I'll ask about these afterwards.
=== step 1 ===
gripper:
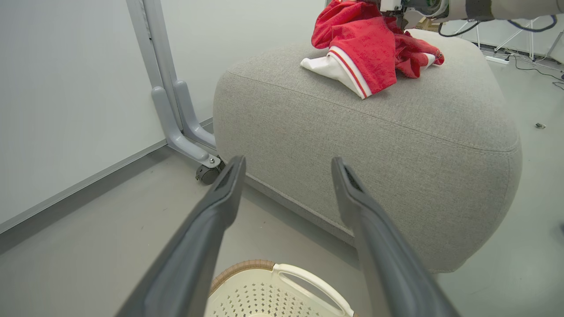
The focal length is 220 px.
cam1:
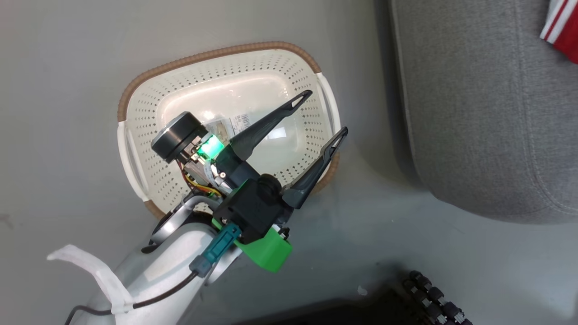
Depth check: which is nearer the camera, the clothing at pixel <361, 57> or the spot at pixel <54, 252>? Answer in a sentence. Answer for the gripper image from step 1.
Of the spot at pixel <54, 252> and the clothing at pixel <361, 57>, the one nearer the lens is the clothing at pixel <361, 57>.
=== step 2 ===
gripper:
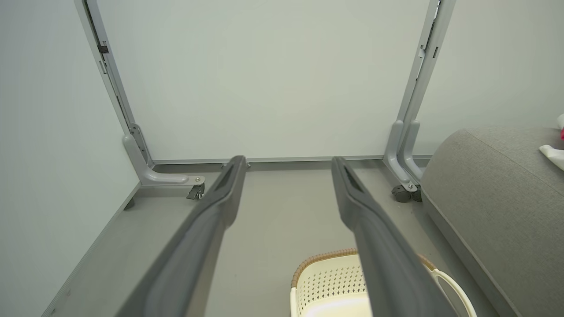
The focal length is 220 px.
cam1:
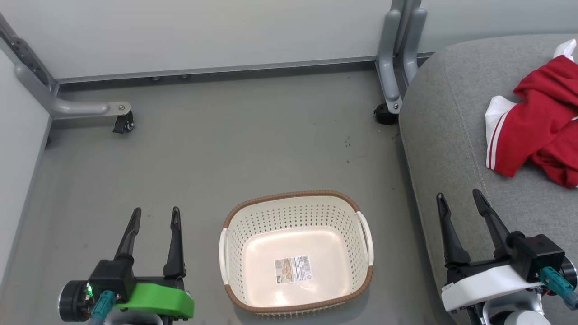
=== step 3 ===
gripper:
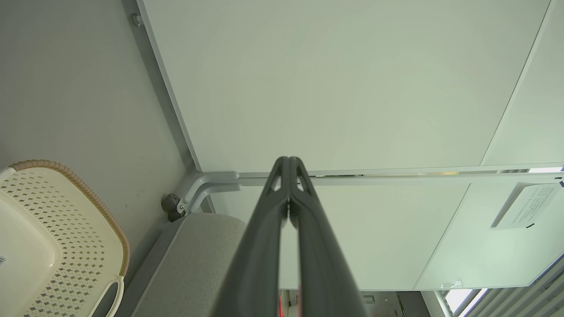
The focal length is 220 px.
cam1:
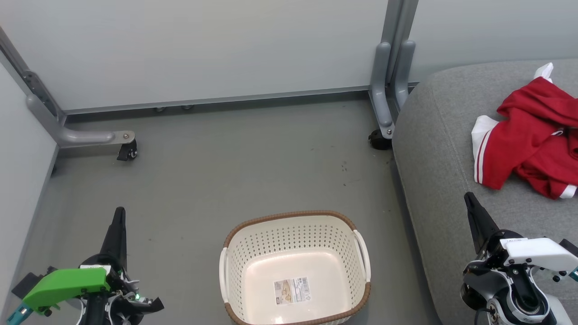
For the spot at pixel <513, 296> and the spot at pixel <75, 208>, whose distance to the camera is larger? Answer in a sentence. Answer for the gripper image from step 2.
Comparing how far the spot at pixel <513, 296> and the spot at pixel <75, 208> are from the camera, the farther is the spot at pixel <75, 208>.
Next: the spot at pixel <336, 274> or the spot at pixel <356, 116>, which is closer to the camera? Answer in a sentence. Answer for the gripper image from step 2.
Between the spot at pixel <336, 274> and the spot at pixel <356, 116>, the one closer to the camera is the spot at pixel <336, 274>.
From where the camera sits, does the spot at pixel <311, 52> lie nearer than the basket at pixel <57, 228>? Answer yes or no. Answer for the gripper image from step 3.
no
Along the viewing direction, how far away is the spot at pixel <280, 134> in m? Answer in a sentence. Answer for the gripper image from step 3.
The depth of the spot at pixel <280, 134> is 0.812 m.
